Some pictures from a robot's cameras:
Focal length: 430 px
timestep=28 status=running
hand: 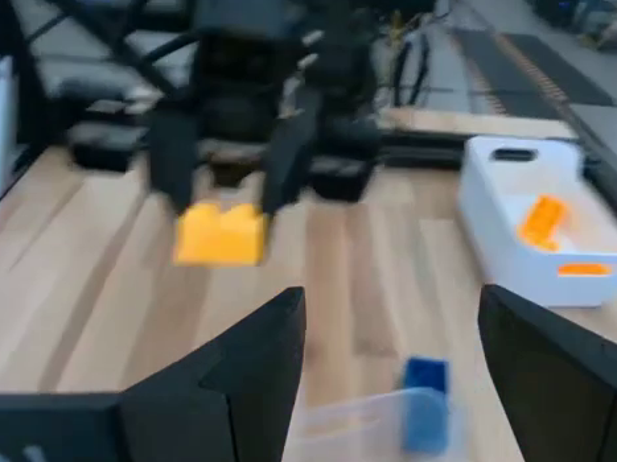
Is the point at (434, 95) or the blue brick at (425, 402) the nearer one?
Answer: The blue brick at (425, 402).
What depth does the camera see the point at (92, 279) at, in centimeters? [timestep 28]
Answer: About 40.9 cm.
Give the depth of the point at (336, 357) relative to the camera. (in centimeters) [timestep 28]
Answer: About 35.7 cm.
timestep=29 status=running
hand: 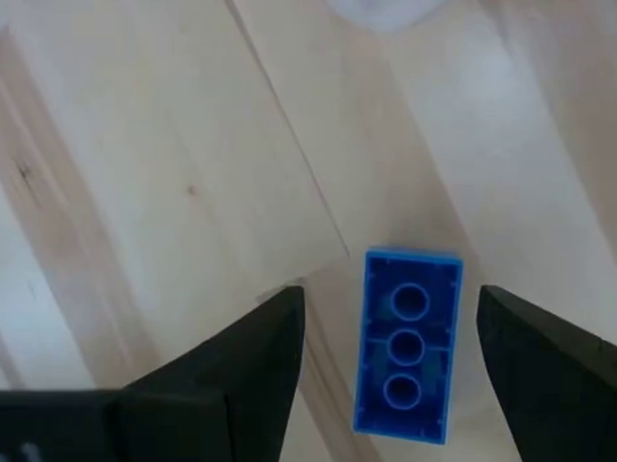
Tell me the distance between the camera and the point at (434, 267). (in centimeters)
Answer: About 13.7 cm.
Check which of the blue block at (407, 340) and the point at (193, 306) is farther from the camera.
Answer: The point at (193, 306).
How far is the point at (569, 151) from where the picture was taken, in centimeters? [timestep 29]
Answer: About 14.2 cm.
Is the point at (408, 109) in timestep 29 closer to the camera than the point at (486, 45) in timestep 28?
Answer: Yes.
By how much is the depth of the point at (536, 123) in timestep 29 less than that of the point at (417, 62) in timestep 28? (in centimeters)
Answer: 126.8 cm.
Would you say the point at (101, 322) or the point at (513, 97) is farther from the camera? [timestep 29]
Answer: The point at (101, 322).
